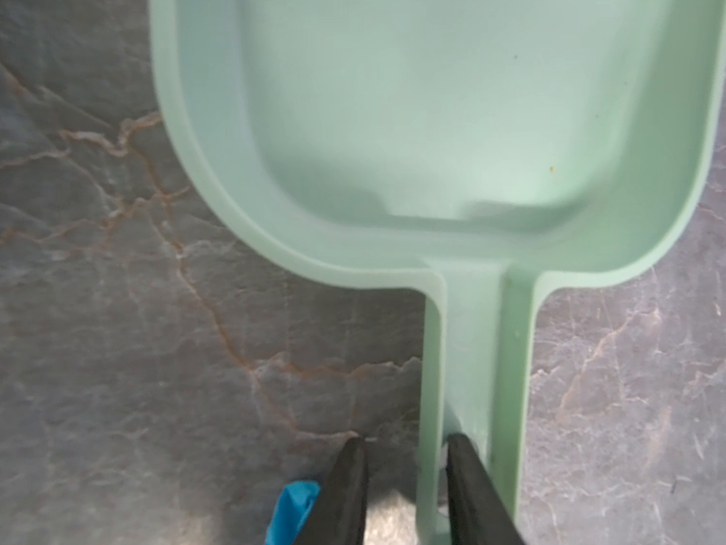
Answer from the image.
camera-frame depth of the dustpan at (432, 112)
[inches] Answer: About 4.1 in
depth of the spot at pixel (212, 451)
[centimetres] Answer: About 9.4 cm
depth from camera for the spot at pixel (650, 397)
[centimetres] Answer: About 12.1 cm
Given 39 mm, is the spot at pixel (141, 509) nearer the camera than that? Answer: Nope
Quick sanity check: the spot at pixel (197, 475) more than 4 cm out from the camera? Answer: Yep
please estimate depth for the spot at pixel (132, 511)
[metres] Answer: About 0.091 m
